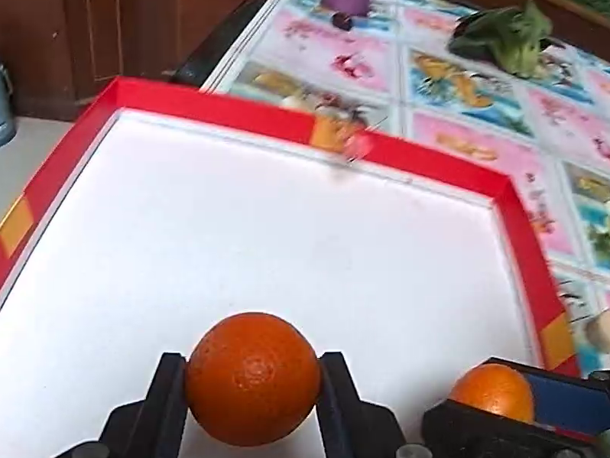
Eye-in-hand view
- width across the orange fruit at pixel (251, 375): 0.033 metres
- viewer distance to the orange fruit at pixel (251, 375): 0.103 metres
